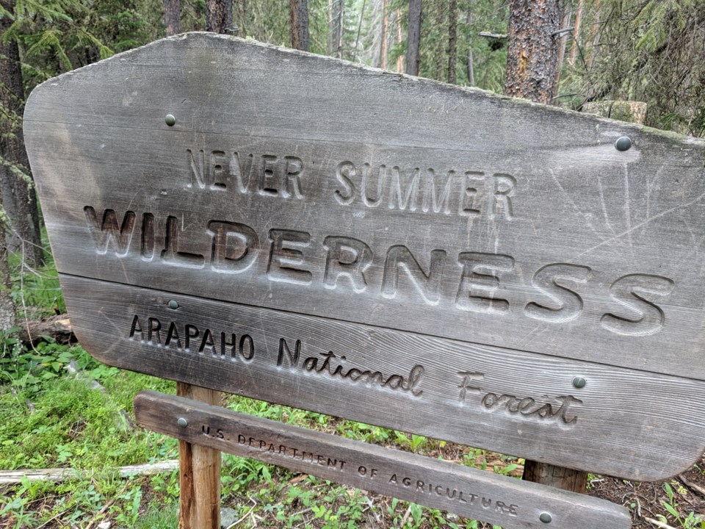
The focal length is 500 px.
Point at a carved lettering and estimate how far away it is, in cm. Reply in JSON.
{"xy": [392, 270], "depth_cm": 82.1}
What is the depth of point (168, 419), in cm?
102.5
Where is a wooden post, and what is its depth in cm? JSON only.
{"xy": [555, 476], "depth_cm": 86.8}
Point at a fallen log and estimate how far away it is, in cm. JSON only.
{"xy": [47, 330], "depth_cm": 222.2}
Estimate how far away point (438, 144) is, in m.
0.775
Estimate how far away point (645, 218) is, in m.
0.722
